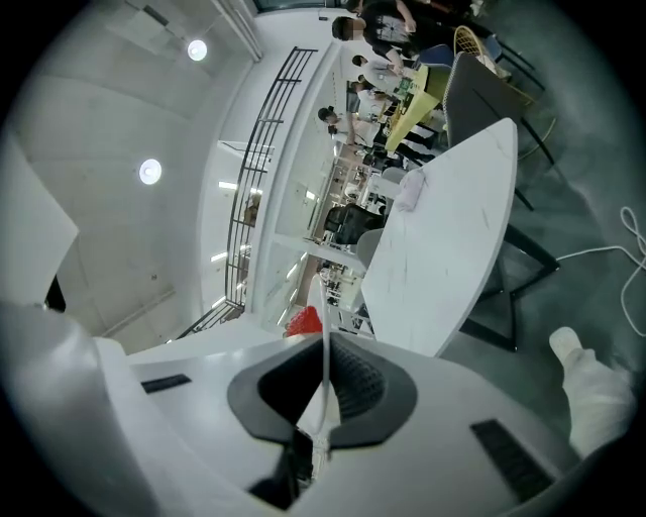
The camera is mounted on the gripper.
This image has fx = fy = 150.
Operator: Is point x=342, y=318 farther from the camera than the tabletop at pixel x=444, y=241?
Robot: Yes.
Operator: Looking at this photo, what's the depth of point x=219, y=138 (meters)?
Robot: Approximately 3.20 meters.
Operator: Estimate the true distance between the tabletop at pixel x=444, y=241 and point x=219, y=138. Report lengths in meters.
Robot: Approximately 5.62 meters.
